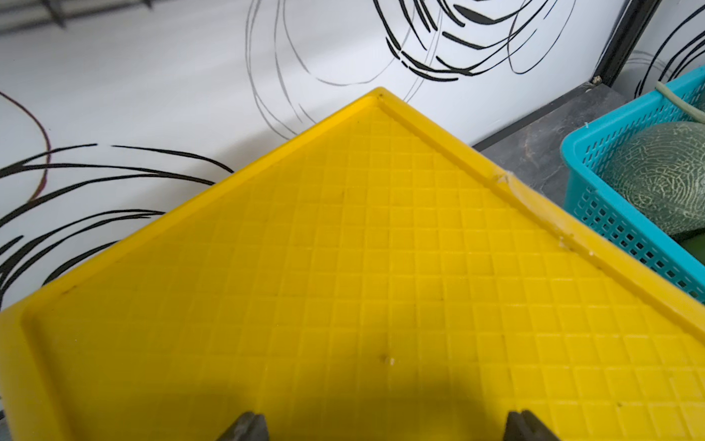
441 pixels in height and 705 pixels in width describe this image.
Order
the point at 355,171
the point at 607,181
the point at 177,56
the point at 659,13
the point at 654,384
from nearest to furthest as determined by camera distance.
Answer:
the point at 654,384 < the point at 355,171 < the point at 177,56 < the point at 607,181 < the point at 659,13

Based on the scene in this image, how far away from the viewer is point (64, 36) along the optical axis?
8.52 inches

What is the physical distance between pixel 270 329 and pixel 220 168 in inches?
9.28

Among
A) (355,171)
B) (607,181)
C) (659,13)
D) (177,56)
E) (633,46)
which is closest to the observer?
(355,171)

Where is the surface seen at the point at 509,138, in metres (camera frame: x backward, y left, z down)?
(-0.477, -0.232, -0.111)

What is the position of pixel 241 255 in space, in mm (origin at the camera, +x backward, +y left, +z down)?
(-134, 42, 13)

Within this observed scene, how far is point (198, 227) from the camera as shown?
0.143 metres

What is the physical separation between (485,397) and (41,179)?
0.308 meters

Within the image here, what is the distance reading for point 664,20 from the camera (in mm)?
479

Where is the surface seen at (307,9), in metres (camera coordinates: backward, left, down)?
(-0.274, 0.034, -0.153)

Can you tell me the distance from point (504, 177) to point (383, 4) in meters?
0.231

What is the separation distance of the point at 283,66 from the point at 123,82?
0.112m

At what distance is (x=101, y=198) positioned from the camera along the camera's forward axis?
283 millimetres

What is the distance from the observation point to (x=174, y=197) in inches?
12.34

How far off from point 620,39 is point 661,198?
365 mm

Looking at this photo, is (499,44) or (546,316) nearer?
(546,316)

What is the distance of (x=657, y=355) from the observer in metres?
0.097

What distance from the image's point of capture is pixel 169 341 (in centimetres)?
11.6

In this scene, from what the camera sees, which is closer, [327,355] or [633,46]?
[327,355]

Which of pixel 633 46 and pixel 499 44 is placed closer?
pixel 499 44

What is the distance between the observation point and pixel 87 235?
294 millimetres

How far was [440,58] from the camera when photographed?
1.224 feet

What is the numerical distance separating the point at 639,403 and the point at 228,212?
0.517 ft
